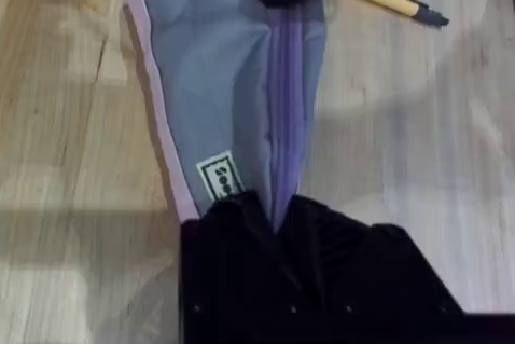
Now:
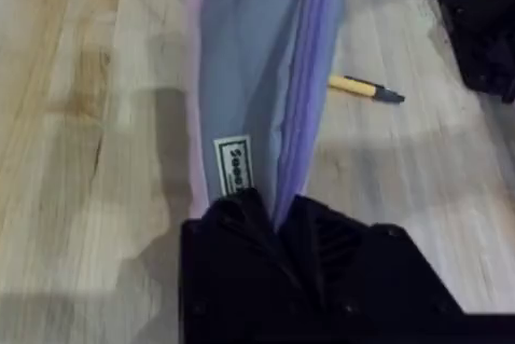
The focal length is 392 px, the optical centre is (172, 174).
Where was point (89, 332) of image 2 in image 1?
[86, 245]
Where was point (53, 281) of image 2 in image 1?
[48, 191]
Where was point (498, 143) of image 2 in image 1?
out of view
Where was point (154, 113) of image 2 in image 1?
hidden
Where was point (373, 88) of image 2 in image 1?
[415, 7]
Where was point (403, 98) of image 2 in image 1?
[447, 21]
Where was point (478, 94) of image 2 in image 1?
out of view
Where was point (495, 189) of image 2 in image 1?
out of view
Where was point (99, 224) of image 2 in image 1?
[100, 134]
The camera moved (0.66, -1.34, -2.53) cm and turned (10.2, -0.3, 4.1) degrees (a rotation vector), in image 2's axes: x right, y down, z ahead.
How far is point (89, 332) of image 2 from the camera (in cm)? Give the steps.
Same point in image 1: (86, 245)
Lens distortion: small
Without the rotation = (86, 245) rotated by (-10.2, 0.3, -4.1) degrees = (92, 326)
Disparity in y = 326 - 332 = -6 px, too small to triangulate
Depth ~ 25.9 cm
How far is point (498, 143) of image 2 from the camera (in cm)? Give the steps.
Same point in image 1: out of view, so can't triangulate
Depth ~ 40.7 cm
